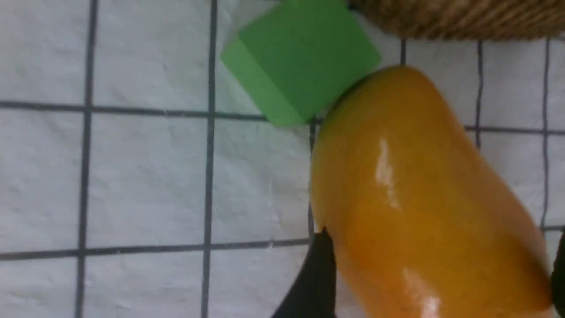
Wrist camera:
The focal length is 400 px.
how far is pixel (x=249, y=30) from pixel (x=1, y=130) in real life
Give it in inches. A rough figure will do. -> about 3 in
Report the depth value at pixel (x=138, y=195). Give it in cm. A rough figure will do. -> about 13 cm
